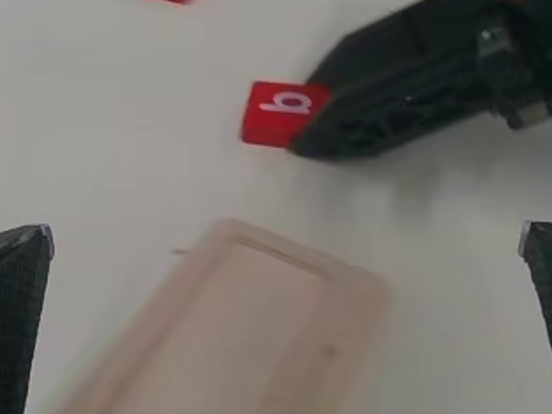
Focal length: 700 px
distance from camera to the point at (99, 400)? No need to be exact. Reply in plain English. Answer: About 182 mm from the camera.
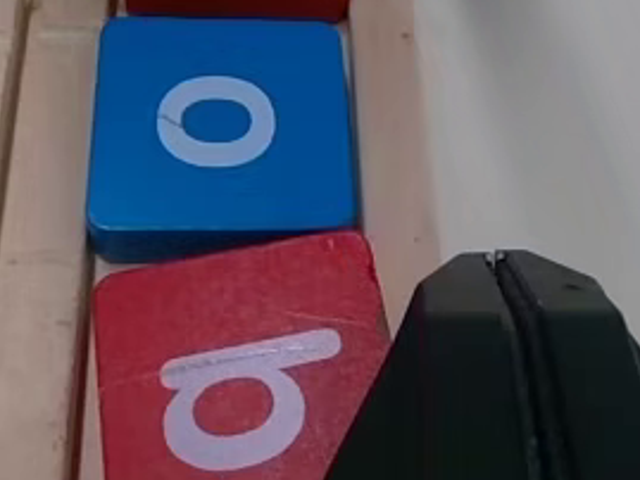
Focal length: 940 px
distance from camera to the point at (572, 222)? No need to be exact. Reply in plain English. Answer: About 131 mm from the camera.
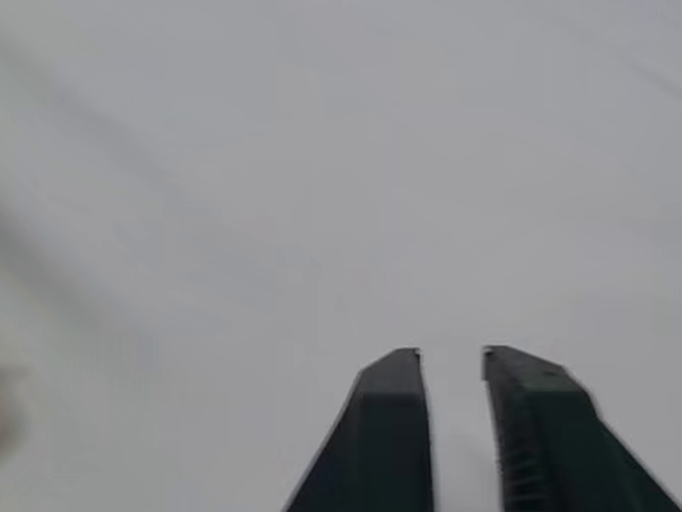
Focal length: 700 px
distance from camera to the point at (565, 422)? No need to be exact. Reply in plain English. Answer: About 70 mm from the camera.
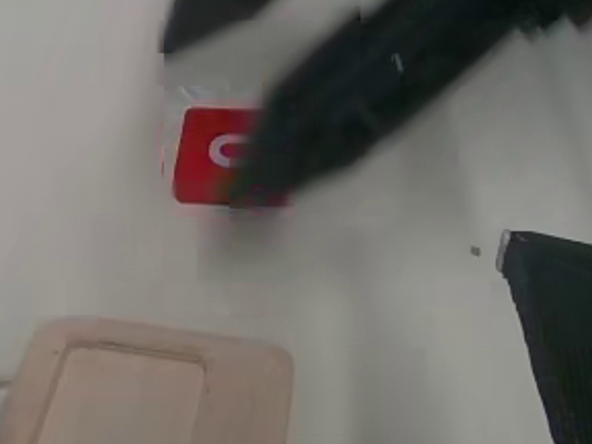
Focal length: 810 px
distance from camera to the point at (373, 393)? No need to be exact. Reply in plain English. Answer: About 187 mm from the camera.
